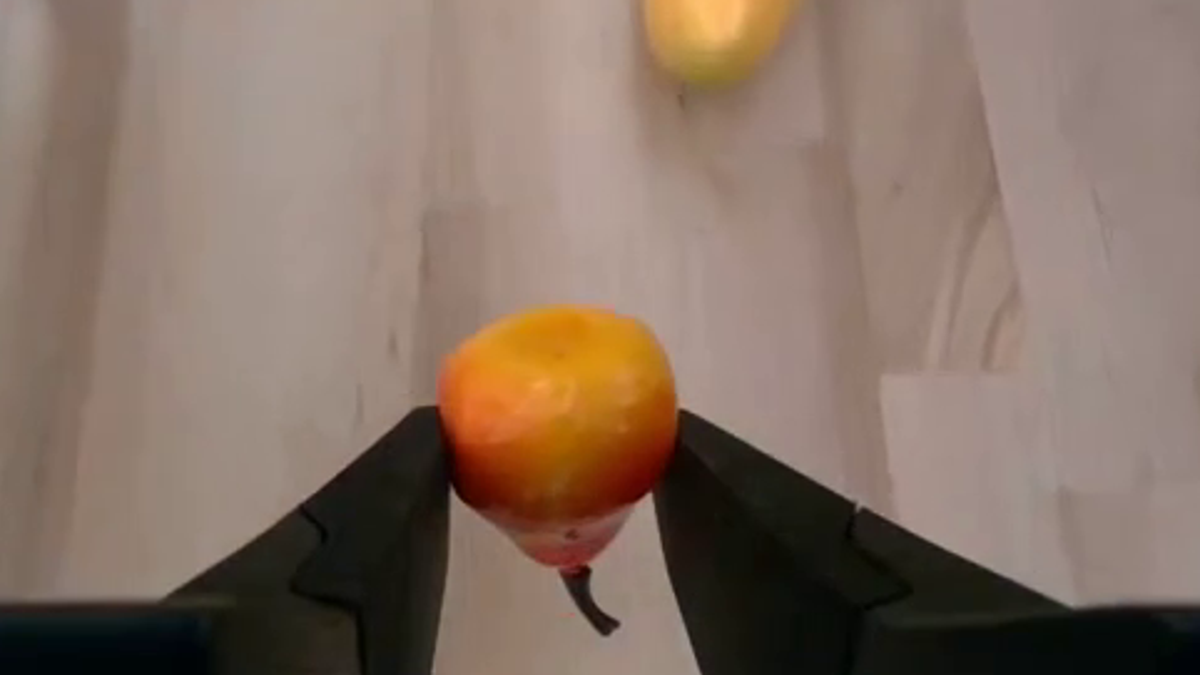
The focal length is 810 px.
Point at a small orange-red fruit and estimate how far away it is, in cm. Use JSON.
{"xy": [556, 409], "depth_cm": 8.8}
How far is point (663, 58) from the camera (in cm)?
24.5
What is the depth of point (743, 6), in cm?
22.5
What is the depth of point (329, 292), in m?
0.261
